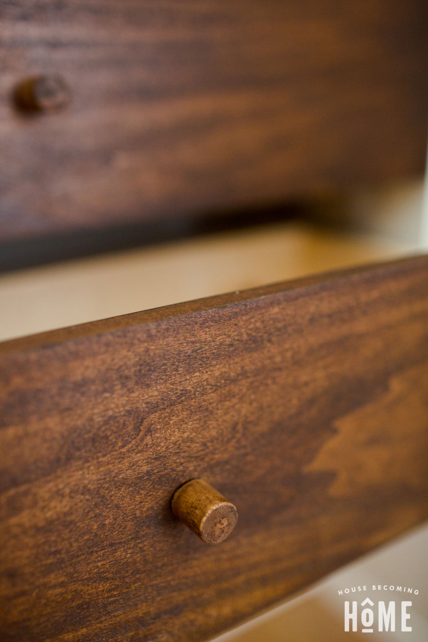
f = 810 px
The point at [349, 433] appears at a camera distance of 35.3 cm.
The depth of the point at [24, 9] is 36.8 cm.
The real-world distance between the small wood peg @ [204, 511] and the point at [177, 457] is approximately 2.4 cm.
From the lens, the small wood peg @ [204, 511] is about 27.5 cm away.
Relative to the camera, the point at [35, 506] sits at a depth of 26.1 cm.
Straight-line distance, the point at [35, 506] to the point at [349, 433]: 14.9 cm.
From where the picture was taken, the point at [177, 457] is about 29.0 cm away.
